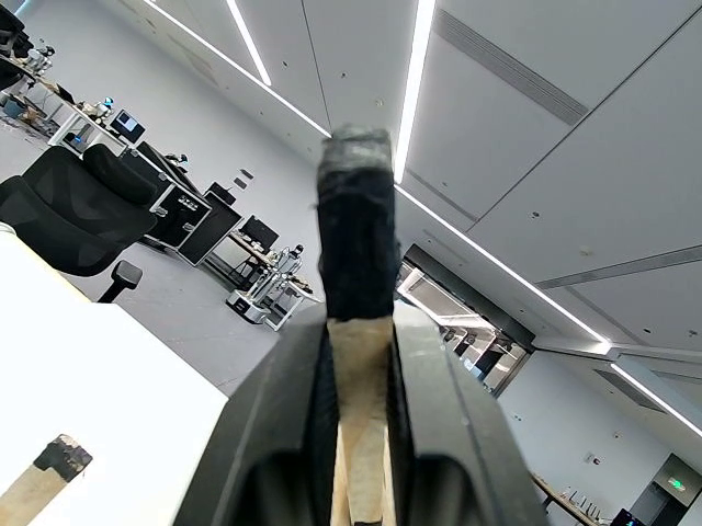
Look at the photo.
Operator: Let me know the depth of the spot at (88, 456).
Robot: 20.3cm.
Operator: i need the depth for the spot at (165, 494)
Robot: The depth is 39.3cm.
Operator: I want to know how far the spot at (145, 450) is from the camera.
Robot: It's about 42.9cm away.
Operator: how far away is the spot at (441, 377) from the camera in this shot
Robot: Approximately 6.2cm.
